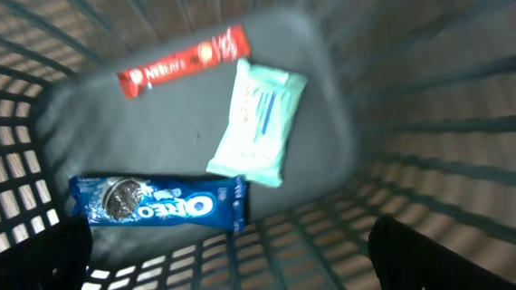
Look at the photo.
**Rotating the image by a full turn, which half holds the basket at pixel <394, 32>, left or right?**
right

**In the camera's image, would moving the blue snack packet at pixel <119, 200> straight to the left head it toward the pale green soft plastic packet at pixel <269, 87>?**
no

**If this camera image were flipped horizontally once, which side of the blue snack packet at pixel <119, 200> would the pale green soft plastic packet at pixel <269, 87> be on: right or left?**
left

**Measuring distance in pixels from the image's bottom edge, which of the pale green soft plastic packet at pixel <269, 87> or the blue snack packet at pixel <119, 200> is closer?**
the blue snack packet

**In a top-to-bottom list of what's in the photo, would the pale green soft plastic packet at pixel <269, 87> be placed ahead of the blue snack packet at pixel <119, 200>?**
yes

